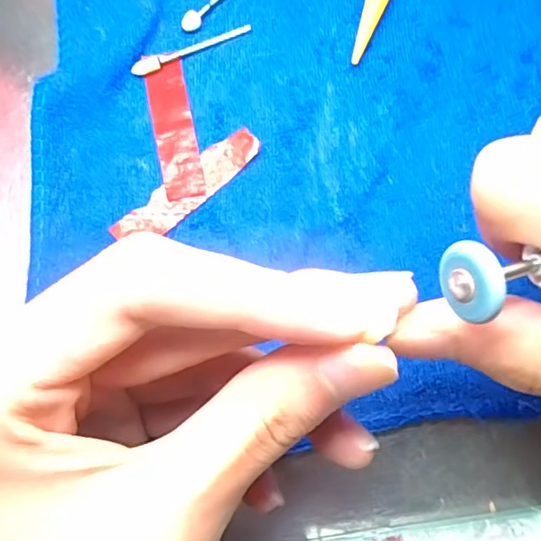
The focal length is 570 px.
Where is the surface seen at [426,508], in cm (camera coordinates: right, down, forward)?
(4.8, 7.3, 17.4)

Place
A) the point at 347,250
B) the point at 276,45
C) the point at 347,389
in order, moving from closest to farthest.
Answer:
the point at 347,389 → the point at 347,250 → the point at 276,45

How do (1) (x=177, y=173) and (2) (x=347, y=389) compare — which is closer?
(2) (x=347, y=389)

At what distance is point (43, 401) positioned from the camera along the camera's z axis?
0.109 m

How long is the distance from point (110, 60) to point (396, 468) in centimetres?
17.0

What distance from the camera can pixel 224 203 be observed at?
19.7 centimetres

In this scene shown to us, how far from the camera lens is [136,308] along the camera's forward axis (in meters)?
0.105

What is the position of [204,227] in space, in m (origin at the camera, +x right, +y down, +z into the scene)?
(-0.023, -0.015, 0.195)

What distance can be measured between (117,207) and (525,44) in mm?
160

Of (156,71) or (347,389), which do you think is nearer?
(347,389)

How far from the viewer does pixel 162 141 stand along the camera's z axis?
20.0 centimetres

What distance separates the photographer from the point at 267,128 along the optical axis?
203mm

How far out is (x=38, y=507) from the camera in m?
0.111

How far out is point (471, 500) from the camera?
175 mm

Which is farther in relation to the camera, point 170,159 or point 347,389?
point 170,159

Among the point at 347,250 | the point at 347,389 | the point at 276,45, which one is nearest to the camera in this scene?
the point at 347,389

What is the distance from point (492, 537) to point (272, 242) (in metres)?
0.111

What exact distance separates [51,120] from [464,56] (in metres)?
0.151

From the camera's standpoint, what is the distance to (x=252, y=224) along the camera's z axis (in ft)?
0.641

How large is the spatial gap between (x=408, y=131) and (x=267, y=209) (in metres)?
0.058

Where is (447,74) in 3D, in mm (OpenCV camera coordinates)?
(64, -71, 207)

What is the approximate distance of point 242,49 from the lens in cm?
21.2

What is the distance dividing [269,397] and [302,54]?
14.1 cm
